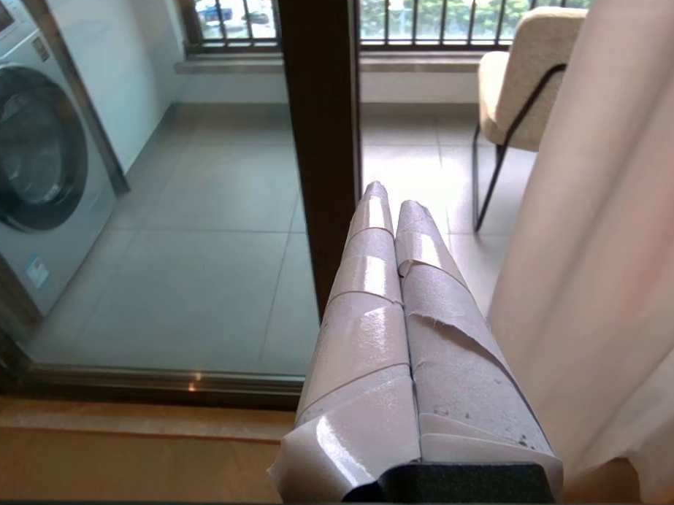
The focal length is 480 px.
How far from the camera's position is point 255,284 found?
917 millimetres

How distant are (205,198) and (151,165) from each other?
9.5 cm

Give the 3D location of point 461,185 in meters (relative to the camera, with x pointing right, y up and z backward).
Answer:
(0.494, 0.264, -1.873)

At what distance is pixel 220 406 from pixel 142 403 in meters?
0.225

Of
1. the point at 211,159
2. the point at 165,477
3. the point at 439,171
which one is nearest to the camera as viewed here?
the point at 211,159

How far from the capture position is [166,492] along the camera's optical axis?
3.737 feet

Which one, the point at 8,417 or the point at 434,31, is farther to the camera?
the point at 434,31

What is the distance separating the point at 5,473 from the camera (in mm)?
1218

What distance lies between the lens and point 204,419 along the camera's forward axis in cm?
126.1

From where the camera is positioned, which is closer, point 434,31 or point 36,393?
point 36,393

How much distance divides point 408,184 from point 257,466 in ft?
3.959

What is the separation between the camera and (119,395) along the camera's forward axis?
129.0 cm

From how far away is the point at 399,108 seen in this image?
2.339 meters

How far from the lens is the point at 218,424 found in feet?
4.095

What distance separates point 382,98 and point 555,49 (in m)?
1.200

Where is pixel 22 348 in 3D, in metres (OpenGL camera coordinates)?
(-0.809, -0.247, -1.225)

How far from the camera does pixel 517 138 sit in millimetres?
1432

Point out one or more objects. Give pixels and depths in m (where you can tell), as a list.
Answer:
- curtains [652,208]
- beige chair [527,71]: 1.249 m
